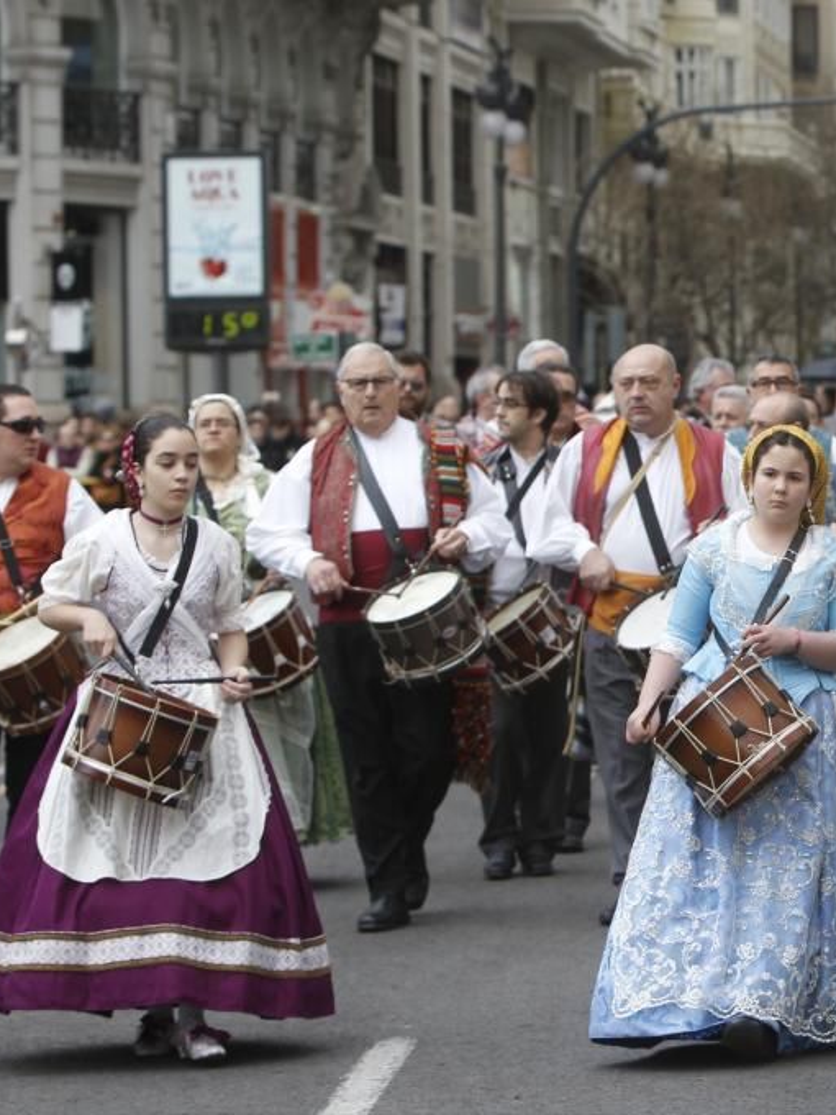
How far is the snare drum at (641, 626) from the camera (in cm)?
1089.1
